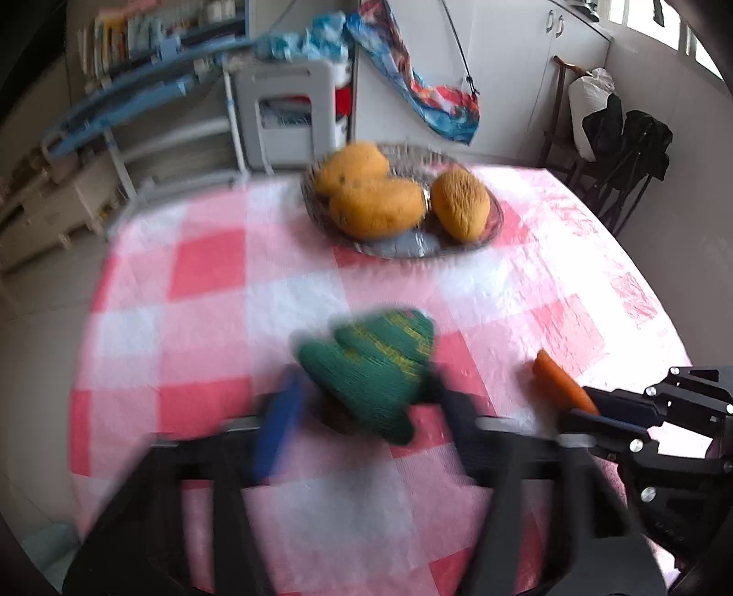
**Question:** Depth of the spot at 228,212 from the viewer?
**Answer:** 19.7 centimetres

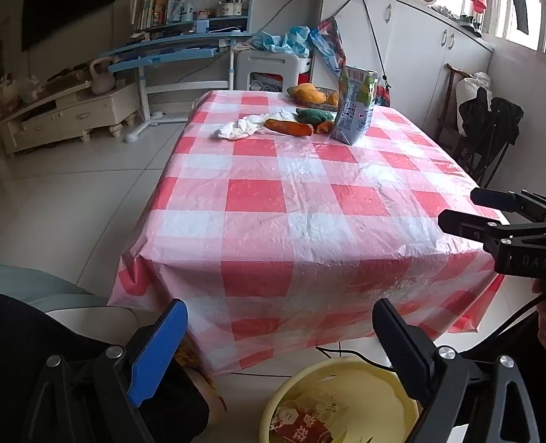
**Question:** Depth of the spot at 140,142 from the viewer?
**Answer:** 124.7 centimetres

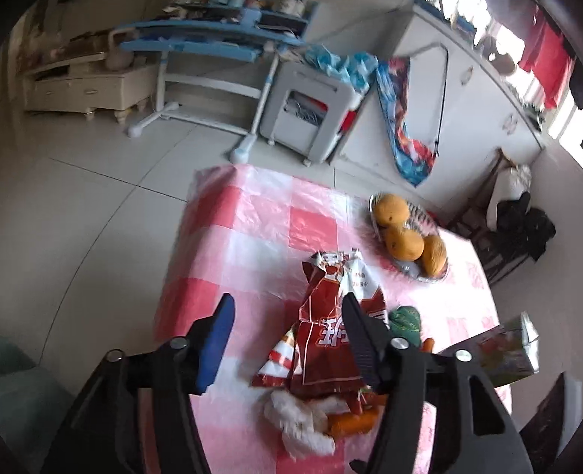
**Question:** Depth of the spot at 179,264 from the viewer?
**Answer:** 17.8 centimetres

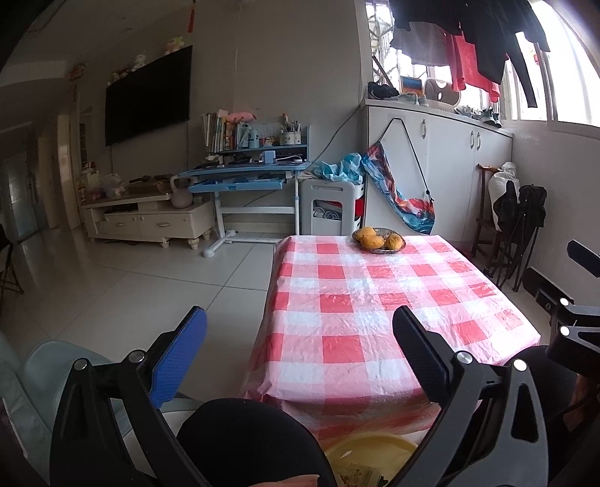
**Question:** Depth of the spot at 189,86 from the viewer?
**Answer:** 141.6 centimetres

